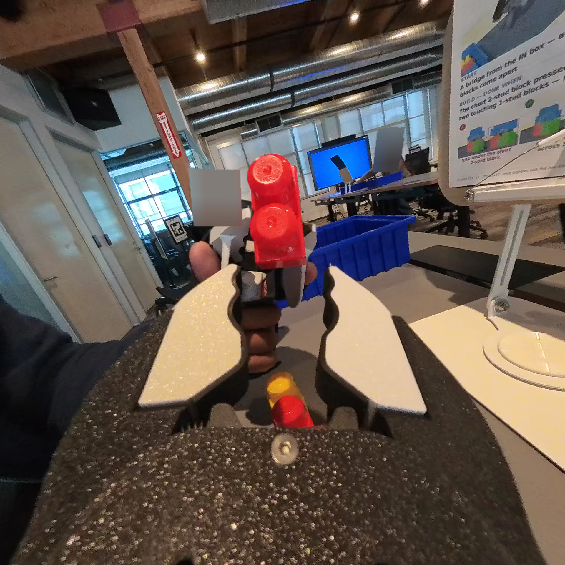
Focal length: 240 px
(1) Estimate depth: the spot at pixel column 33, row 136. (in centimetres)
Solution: ~238.0 cm.
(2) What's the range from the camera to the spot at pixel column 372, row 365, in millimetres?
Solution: ~73 mm.
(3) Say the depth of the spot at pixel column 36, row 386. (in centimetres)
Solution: ~28.3 cm.
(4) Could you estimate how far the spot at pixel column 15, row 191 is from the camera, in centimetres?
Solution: ~205.6 cm.
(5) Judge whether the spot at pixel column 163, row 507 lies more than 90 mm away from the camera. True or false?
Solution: False.
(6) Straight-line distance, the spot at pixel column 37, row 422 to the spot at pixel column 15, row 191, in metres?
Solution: ~2.858 m.
